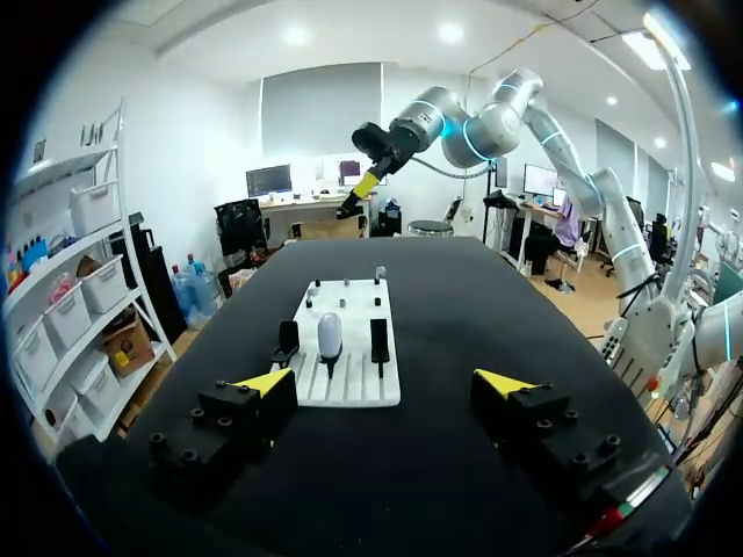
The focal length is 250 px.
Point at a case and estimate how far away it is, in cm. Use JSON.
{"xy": [331, 337], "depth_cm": 26.9}
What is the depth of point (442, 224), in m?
1.882
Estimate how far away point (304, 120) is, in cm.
241.0
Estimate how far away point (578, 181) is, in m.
0.476
